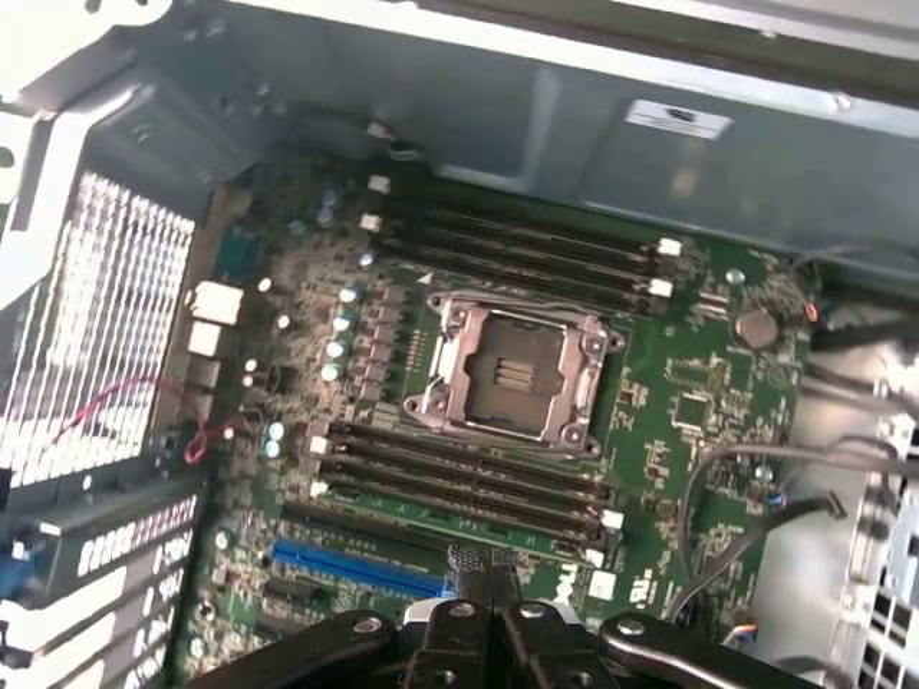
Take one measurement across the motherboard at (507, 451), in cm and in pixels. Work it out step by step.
Physical span ≈ 24.7 cm
Edge pixels: (220, 410), (687, 478)
Span in pixels = √((687 - 220)² + (478 - 410)²) = 472 px
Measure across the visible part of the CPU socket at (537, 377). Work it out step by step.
Physical span ≈ 8.4 cm
Edge pixels: (434, 355), (595, 390)
Span in pixels = √((595 - 434)² + (390 - 355)²) = 165 px
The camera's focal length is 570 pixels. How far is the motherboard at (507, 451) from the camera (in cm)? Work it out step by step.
Depth = focal length · physical span / span in pixels = 570 · 24.7 / 472 = 29.8 cm
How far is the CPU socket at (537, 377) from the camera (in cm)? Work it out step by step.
Depth = focal length · physical span / span in pixels = 570 · 8.4 / 165 = 29.0 cm
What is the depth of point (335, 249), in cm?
30.3
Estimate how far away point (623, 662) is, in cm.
9.4
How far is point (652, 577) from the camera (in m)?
0.287
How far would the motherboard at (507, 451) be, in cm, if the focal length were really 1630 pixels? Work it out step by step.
Depth = focal length · physical span / span in pixels = 1630 · 24.7 / 472 = 85.3 cm
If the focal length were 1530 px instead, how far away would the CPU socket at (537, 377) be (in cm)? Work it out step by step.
Depth = focal length · physical span / span in pixels = 1530 · 8.4 / 165 = 77.9 cm
